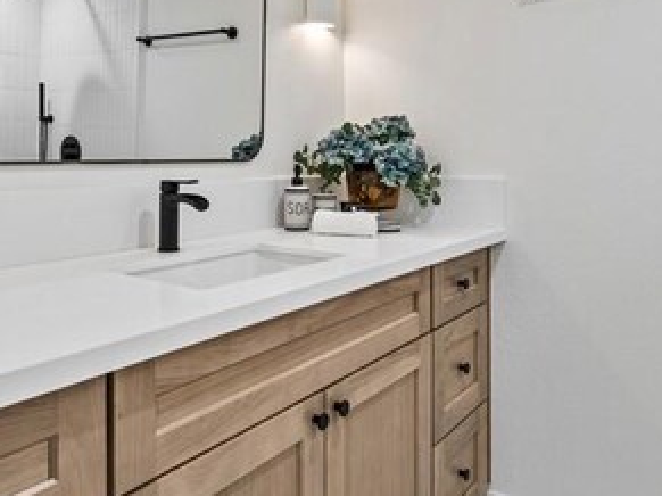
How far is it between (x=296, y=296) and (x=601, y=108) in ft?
3.85

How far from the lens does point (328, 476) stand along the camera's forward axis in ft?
4.08

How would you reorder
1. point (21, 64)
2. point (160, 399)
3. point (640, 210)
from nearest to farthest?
point (160, 399), point (21, 64), point (640, 210)

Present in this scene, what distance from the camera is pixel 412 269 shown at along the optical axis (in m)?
1.46

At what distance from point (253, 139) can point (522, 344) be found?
1.03 metres

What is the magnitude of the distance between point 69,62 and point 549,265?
1.44m

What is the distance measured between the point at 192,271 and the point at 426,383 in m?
0.63

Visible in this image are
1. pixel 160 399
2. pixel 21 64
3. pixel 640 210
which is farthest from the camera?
pixel 640 210

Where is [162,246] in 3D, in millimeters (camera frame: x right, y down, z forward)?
(-410, -9, 1487)

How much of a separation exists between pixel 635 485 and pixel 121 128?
167cm

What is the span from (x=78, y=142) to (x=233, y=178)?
1.70 feet

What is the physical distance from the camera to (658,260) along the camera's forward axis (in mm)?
1740

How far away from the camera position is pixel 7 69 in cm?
123

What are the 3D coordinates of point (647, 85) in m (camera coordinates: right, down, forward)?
(0.85, -0.45, 1.69)

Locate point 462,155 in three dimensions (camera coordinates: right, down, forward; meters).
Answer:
(0.42, -0.31, 2.02)

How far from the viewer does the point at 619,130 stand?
1746mm

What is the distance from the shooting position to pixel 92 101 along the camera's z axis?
1407 mm

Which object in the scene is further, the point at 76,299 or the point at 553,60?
the point at 553,60

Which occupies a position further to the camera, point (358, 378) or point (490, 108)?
point (490, 108)

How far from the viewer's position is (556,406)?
194 centimetres

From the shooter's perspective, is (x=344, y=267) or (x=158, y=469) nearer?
(x=158, y=469)

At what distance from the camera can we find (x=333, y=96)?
7.25ft

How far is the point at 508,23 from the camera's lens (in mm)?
1882
